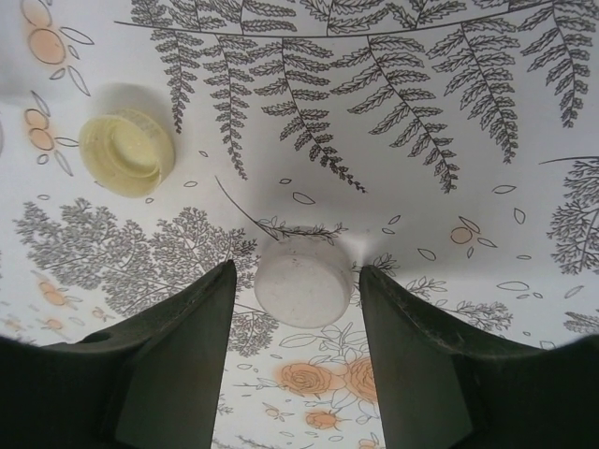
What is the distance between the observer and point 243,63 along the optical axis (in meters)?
0.113

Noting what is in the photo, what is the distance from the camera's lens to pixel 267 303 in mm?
155

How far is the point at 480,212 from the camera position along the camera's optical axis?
12.7 centimetres

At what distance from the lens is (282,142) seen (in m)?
0.125

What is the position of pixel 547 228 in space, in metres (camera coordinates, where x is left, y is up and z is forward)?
(-0.085, -0.002, 0.125)

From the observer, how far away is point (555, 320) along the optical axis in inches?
5.75

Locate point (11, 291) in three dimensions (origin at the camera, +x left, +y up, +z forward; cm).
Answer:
(15.9, -3.8, 20.0)

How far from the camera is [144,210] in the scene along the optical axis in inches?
5.98

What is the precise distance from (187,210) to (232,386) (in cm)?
12.0

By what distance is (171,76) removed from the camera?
0.391ft

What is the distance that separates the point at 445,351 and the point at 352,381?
0.461 feet

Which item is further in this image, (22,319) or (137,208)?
(22,319)

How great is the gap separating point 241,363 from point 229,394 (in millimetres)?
34

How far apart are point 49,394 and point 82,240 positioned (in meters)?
0.143

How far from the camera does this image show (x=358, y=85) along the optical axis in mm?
111

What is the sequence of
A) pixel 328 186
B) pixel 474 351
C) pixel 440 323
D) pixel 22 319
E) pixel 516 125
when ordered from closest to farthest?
pixel 474 351
pixel 440 323
pixel 516 125
pixel 328 186
pixel 22 319

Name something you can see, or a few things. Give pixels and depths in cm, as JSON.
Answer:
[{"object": "whitish cap", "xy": [302, 286], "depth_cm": 14.7}]

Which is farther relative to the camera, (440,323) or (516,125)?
(516,125)
